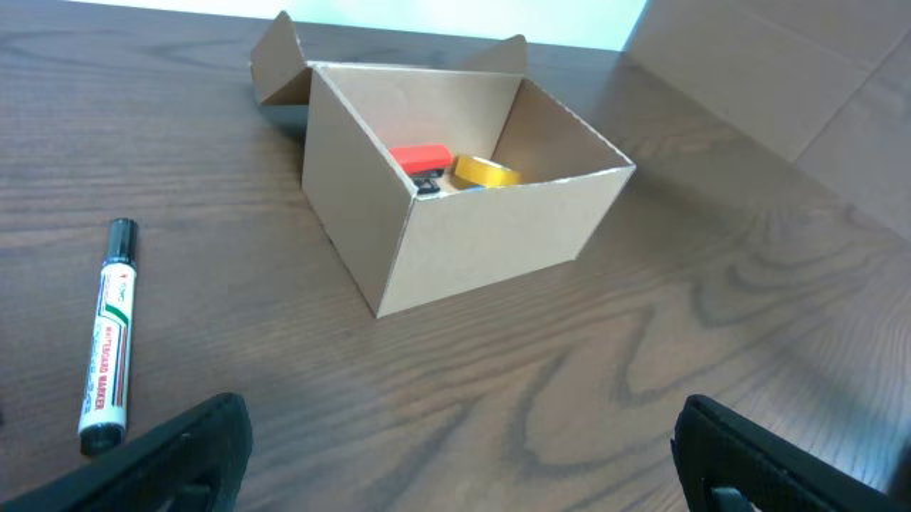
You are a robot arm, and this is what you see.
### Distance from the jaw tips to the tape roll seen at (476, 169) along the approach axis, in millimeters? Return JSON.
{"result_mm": 319}

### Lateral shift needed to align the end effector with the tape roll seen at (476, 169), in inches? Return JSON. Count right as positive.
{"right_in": 0.6}

